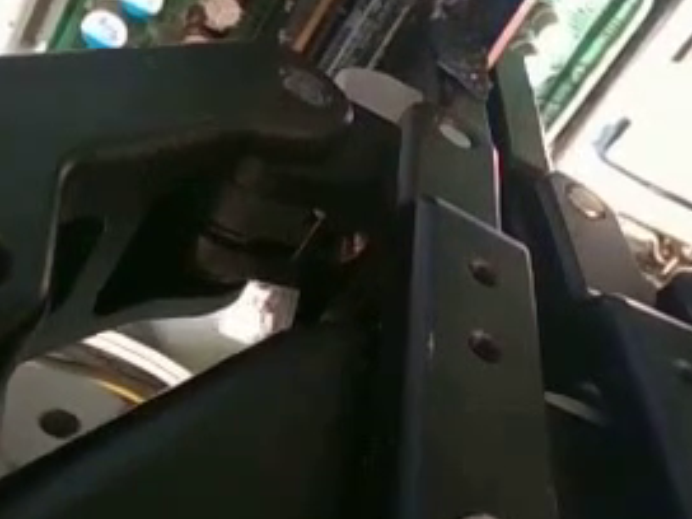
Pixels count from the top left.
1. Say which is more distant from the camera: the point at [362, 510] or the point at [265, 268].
point at [265, 268]
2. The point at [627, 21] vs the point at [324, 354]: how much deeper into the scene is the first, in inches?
3.7
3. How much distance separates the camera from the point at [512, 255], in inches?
3.9
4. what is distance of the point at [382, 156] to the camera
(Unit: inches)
4.6
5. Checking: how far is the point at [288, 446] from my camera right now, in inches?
3.0
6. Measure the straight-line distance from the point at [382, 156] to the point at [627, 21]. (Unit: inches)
3.4
